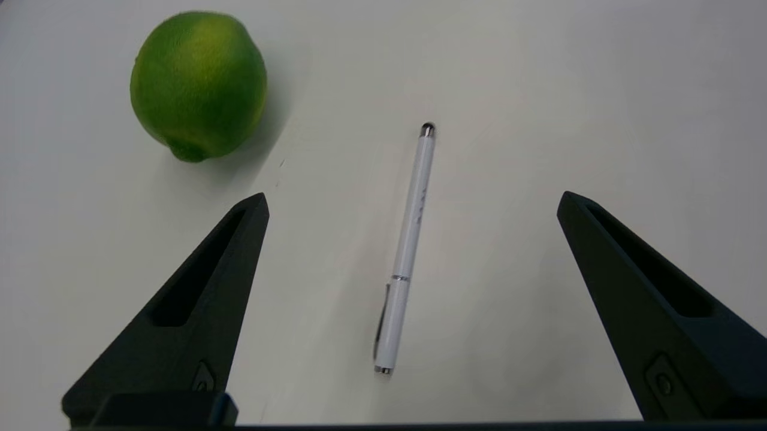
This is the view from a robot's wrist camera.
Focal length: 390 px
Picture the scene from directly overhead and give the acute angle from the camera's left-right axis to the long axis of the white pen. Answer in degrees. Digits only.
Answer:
78
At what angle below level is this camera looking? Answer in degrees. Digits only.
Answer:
71
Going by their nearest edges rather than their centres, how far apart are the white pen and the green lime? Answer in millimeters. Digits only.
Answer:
88
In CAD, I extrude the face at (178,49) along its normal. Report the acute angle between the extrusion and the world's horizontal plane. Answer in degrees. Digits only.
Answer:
81
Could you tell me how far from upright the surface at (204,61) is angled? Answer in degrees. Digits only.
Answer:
60
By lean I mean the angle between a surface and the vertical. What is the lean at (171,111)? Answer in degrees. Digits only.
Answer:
49
